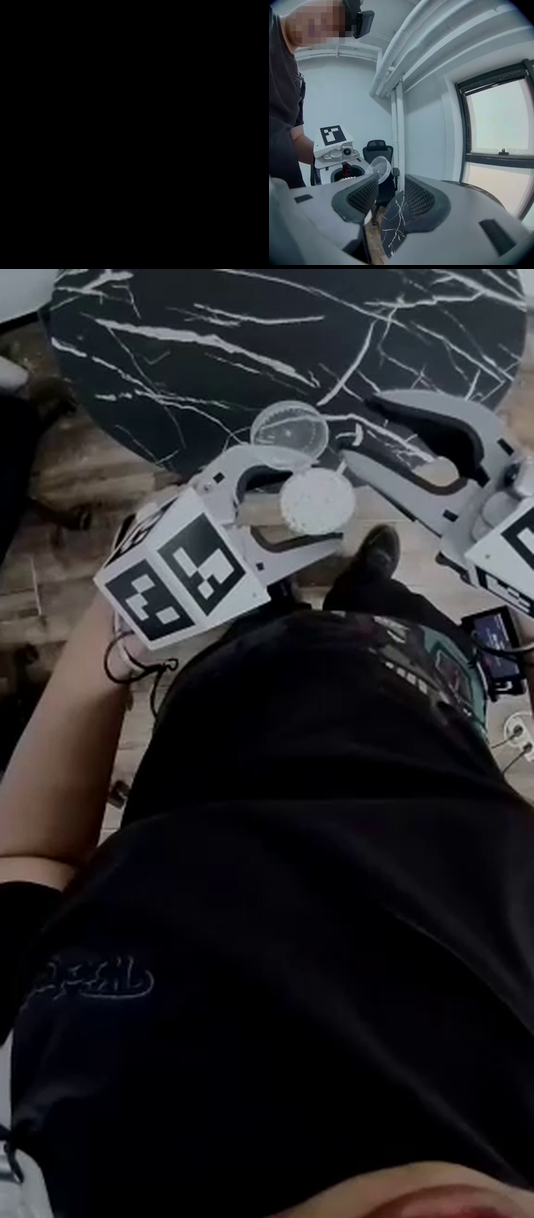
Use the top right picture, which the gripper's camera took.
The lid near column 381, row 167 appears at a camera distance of 14.6 cm.
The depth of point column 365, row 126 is 125.7 cm.
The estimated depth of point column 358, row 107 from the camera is 121.0 cm.
